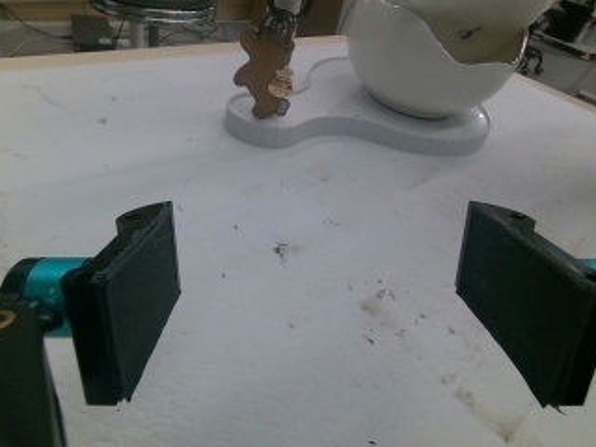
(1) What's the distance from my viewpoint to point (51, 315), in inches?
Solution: Estimated at 2.9in.
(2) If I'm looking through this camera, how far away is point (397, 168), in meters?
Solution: Approximately 0.292m.
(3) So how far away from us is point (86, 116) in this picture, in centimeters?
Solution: The depth is 26.2cm.
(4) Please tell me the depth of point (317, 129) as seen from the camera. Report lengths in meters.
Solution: It's roughly 0.303m from the lens.
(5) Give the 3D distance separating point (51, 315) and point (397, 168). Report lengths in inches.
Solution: Roughly 10.0in in a straight line.
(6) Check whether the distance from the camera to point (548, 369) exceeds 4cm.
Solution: Yes.
